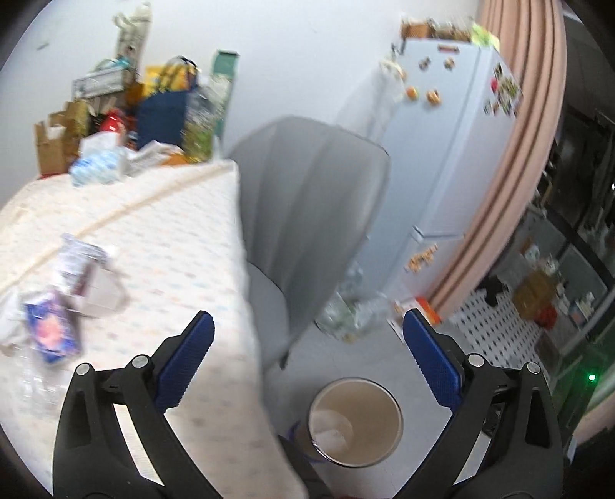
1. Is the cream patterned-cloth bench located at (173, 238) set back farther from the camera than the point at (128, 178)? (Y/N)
N
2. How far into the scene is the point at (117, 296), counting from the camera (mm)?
197 mm
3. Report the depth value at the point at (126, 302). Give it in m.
0.204 m
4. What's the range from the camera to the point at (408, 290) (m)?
1.161 m
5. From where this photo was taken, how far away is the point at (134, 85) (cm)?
56.9 cm
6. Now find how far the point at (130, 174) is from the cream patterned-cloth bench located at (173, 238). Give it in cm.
29.0 cm
